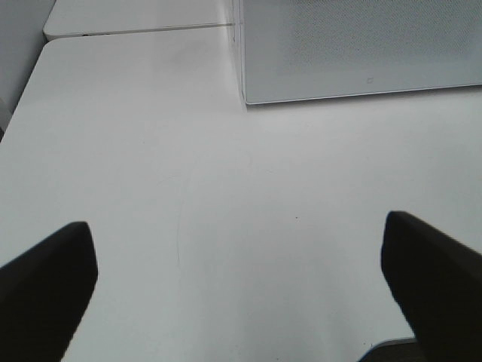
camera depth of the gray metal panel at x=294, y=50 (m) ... 0.476
